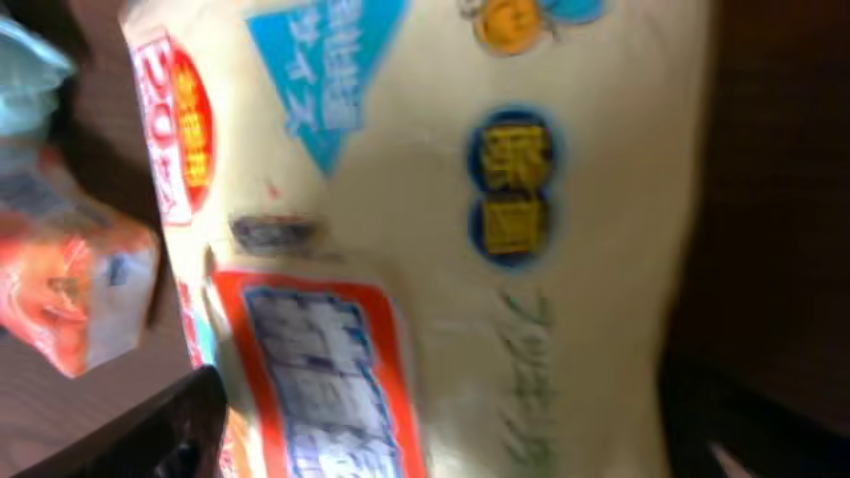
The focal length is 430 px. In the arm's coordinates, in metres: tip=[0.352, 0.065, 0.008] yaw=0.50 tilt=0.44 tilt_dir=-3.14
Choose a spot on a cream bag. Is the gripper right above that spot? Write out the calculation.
Cream bag: pixel (423, 153)
Spot straight below the gripper: (420, 395)
Gap right in the image ≈ 0.010 m
Gap up in the image ≈ 0.054 m
Image right, in the arm's axes = (cos(yaw), sin(yaw)) = (cos(0.50), sin(0.50)) = (0.878, 0.479)
Image up, in the arm's axes = (-sin(yaw), cos(yaw)) = (-0.479, 0.878)
Move = gap right * image right + gap up * image up = 0.010 * (0.878, 0.479) + 0.054 * (-0.479, 0.878) = (-0.017, 0.052) m
Goal = tip + move = (0.352, 0.065) + (-0.017, 0.052) = (0.335, 0.117) m
Distance to move = sqrt((-0.017)^2 + 0.052^2) = 0.055 m
Lined up (within 0.02 m)? 0.055 >= 0.02, so no
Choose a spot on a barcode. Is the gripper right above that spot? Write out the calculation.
Barcode: pixel (31, 198)
Spot straight below the gripper: (420, 395)
Gap right in the image ≈ -0.138 m
Gap up in the image ≈ 0.037 m
Image right, in the arm's axes = (cos(yaw), sin(yaw)) = (cos(0.50), sin(0.50)) = (0.878, 0.479)
Image up, in the arm's axes = (-sin(yaw), cos(yaw)) = (-0.479, 0.878)
Move = gap right * image right + gap up * image up = -0.138 * (0.878, 0.479) + 0.037 * (-0.479, 0.878) = (-0.139, -0.034) m
Goal = tip + move = (0.352, 0.065) + (-0.139, -0.034) = (0.213, 0.031) m
Distance to move = sqrt((-0.139)^2 + (-0.034)^2) = 0.143 m
Lined up (within 0.02 m)? 0.143 >= 0.02, so no
